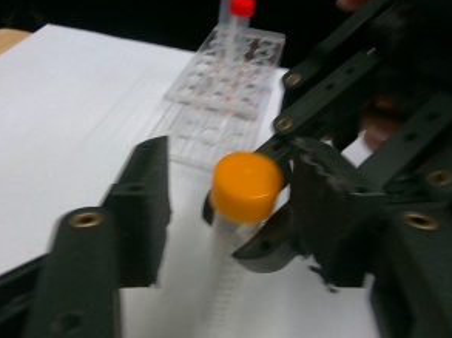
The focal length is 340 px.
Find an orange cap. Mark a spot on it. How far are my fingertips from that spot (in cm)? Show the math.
Where the fingertips would meet: at (229, 175), depth ≈ 11.4 cm
Orange cap: at (247, 182), depth ≈ 9.8 cm
Ahead = object depth - fingertip depth = 9.8 - 11.4 = -1.6 cm
Right of the fingertips ≈ 0.4 cm
Down from the fingertips ≈ 0.1 cm
Straight-line distance = √(ahead² + right² + down²) = √((-1.6)² + 0.4² + 0.1²) = 1.7 cm
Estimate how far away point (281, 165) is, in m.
0.13
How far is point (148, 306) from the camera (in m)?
0.22
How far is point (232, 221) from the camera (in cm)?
10.3
